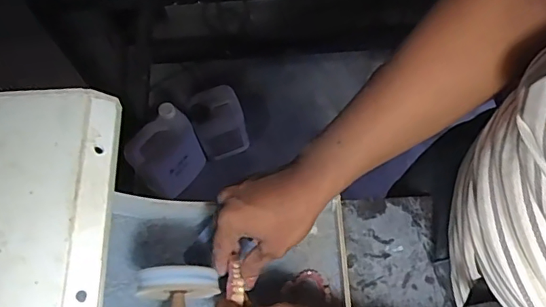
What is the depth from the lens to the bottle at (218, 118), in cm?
140.4
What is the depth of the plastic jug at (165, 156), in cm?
134.1
